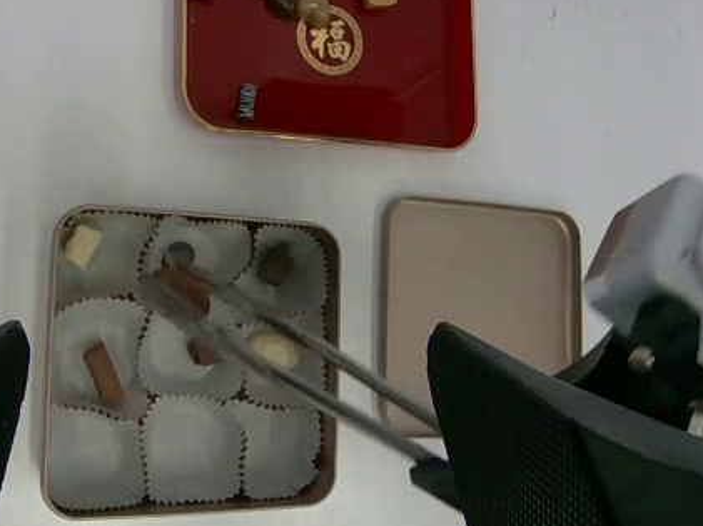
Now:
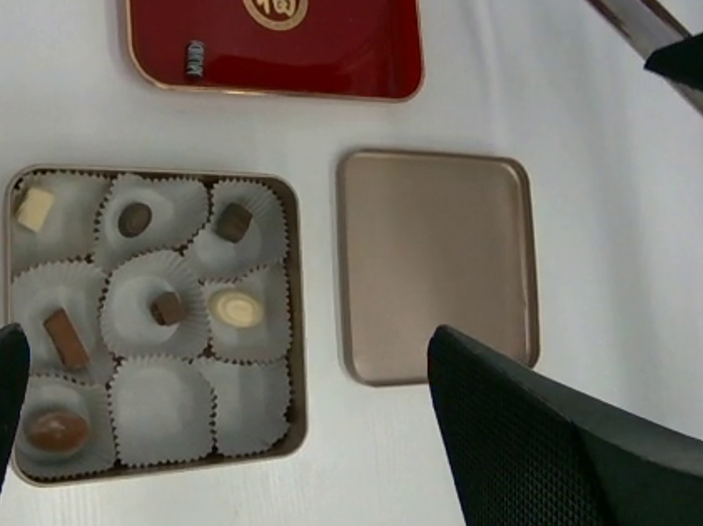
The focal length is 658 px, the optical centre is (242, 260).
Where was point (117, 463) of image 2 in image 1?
[146, 499]
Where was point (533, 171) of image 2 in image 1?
[584, 225]
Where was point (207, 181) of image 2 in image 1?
[251, 225]
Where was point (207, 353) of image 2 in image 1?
[241, 395]
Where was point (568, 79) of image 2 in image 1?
[627, 132]
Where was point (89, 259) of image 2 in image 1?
[131, 297]
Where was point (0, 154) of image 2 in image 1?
[52, 189]
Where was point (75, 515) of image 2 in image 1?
out of view
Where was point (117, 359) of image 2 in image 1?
[152, 397]
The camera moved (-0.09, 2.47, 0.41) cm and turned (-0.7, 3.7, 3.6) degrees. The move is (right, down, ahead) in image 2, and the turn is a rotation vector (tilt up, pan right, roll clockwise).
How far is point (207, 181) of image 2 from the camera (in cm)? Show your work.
Same point in image 1: (251, 225)
Lens distortion: small
Without the rotation = (251, 225) rotated by (0.7, -3.7, -3.6) degrees = (206, 218)
Shift in y = 218 − 181 = 37 px
Pixels from centre = 218 − 260 = -42 px
Depth = (focal length × move down − pixels from centre × move ahead) / shift = (658 × 2.47 − (-42) × 0.41) / 37 = (1625.26 − (-17.22)) / 37 = 1642.48 / 37 = 44.4 cm
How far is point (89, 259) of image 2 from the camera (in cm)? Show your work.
Same point in image 1: (131, 297)
Lens distortion: small
Without the rotation = (131, 297) rotated by (0.7, -3.7, -3.6) degrees = (89, 298)
Shift in y = 298 − 259 = 39 px
Pixels from centre = 298 − 260 = 38 px
Depth = (focal length × move down − pixels from centre × move ahead) / shift = (658 × 2.47 − 38 × 0.41) / 39 = (1625.26 − 15.58) / 39 = 1609.68 / 39 = 41.3 cm
